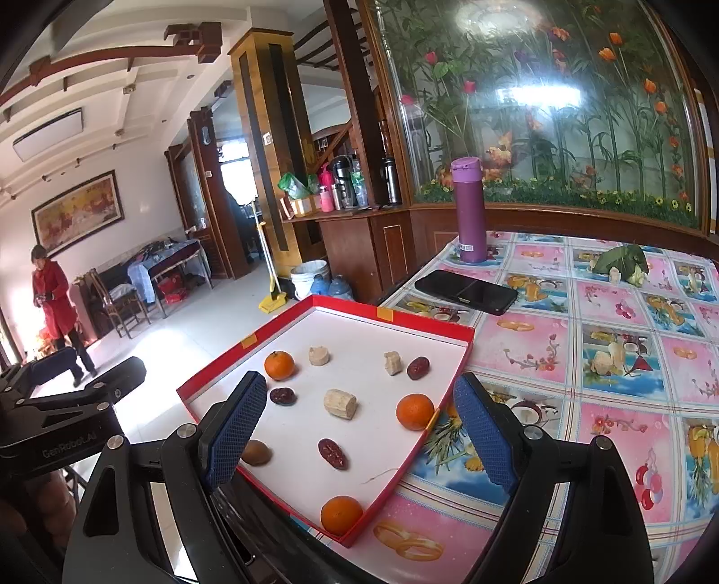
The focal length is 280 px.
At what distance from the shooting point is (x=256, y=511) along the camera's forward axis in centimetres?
16.7

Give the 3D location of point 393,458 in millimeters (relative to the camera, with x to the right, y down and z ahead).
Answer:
(31, 133, 203)

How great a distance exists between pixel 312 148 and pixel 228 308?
1.799 meters

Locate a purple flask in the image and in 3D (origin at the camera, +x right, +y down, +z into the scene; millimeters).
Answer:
[470, 211], at (233, -182, 517)

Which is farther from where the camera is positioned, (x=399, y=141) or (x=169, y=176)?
(x=169, y=176)

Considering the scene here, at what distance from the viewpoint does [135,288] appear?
2701mm

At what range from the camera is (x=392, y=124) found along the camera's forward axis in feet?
4.436

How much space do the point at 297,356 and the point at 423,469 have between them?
21.3 centimetres

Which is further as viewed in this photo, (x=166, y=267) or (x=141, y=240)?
(x=141, y=240)

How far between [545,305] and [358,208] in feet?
4.896

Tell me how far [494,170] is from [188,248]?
3572mm

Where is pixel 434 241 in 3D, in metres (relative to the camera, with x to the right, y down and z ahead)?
(0.445, -0.335, 1.526)

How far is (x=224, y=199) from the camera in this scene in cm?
331.1

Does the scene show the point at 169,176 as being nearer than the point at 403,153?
No

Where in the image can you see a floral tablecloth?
(607, 382)

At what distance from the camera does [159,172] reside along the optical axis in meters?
3.613

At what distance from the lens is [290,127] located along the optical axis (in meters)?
1.920

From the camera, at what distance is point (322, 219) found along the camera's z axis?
177.6 centimetres

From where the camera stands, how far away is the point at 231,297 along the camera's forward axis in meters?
2.961
